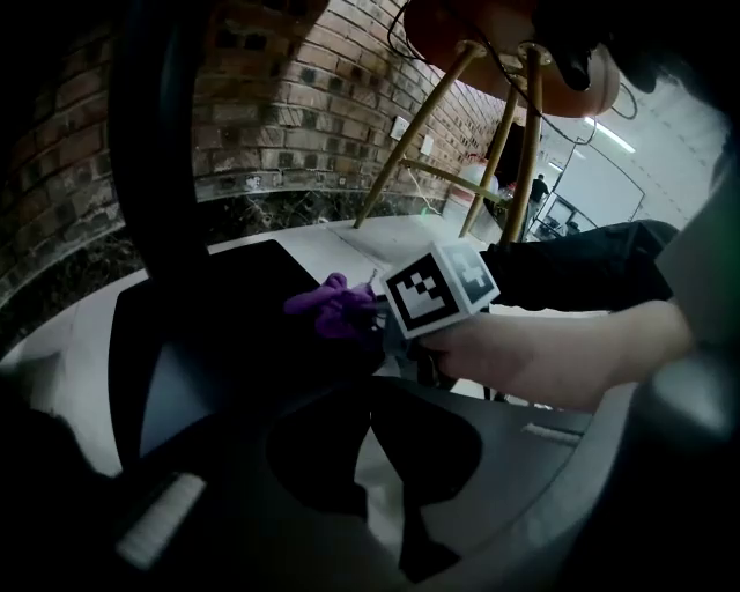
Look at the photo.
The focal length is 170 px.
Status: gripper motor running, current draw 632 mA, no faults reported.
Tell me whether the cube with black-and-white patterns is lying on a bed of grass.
No, it isn't

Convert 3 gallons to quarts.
12 quarts

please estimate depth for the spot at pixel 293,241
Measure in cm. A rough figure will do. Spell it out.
forty-eight centimetres

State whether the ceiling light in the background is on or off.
On

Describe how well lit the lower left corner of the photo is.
Very dark

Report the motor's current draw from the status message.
632 mA

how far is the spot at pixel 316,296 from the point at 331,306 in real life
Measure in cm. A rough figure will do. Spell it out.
three centimetres

